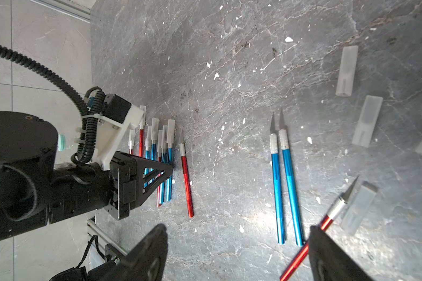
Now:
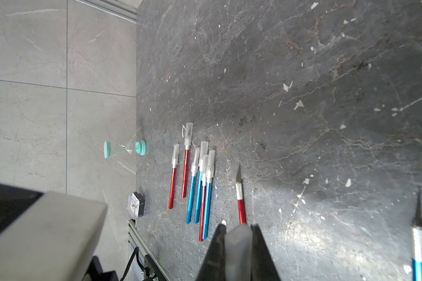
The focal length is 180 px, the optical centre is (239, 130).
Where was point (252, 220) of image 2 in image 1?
[192, 170]
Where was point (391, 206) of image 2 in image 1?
[263, 128]
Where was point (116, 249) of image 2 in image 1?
[73, 251]
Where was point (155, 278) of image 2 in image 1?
[116, 259]
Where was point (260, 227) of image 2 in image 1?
[198, 173]
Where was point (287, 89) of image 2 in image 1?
[209, 66]
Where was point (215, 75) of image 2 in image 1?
[162, 62]
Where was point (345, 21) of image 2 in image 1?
[237, 18]
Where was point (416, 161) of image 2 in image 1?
[271, 97]
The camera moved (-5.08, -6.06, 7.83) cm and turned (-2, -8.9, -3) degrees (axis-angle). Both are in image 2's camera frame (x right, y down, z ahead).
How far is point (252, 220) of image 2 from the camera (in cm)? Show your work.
Match in image 1: (192, 170)
Lens distortion: small, but non-square pixels can throw off triangulation
Depth ≈ 23.2 cm
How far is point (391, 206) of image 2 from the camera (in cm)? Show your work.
Match in image 1: (263, 128)
Lens distortion: small, but non-square pixels can throw off triangulation
Depth ≈ 13.5 cm
